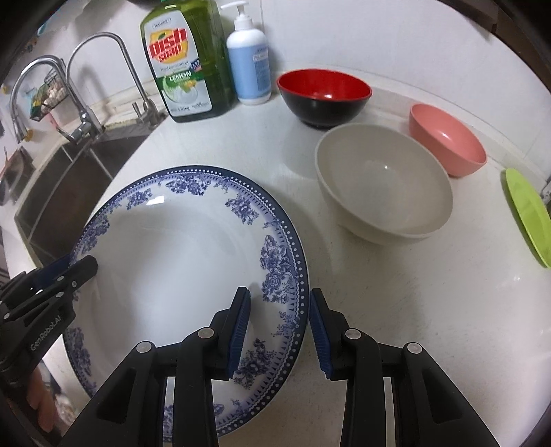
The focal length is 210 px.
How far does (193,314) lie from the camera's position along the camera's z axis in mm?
128

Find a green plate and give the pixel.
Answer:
(527, 213)

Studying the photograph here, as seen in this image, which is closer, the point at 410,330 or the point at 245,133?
the point at 410,330

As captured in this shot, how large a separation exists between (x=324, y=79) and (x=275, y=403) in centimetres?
38.4

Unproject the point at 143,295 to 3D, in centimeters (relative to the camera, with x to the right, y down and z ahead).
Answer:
(-10.5, 4.6, 13.7)

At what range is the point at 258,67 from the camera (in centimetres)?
24.1

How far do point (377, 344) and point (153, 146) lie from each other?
0.368m

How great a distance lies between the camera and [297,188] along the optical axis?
21.1 centimetres

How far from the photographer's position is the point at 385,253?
0.567 ft

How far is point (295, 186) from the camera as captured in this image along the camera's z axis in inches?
8.37

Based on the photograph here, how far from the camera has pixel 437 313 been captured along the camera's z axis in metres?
0.141

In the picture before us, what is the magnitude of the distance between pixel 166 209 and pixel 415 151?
24.6cm

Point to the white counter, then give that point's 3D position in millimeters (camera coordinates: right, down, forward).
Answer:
[413, 292], at (118, 49, 153)

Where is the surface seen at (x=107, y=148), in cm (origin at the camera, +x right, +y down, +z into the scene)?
(-45.1, -23.3, 38.9)

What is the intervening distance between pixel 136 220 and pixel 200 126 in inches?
7.88

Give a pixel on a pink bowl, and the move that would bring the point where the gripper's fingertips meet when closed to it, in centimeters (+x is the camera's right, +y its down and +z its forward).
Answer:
(447, 141), offset (26.1, -18.5, 9.5)

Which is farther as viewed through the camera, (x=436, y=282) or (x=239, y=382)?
(x=436, y=282)

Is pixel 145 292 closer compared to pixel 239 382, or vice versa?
pixel 239 382

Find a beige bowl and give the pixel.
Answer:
[382, 185]

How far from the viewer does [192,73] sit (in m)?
0.214

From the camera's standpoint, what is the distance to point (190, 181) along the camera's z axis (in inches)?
6.73
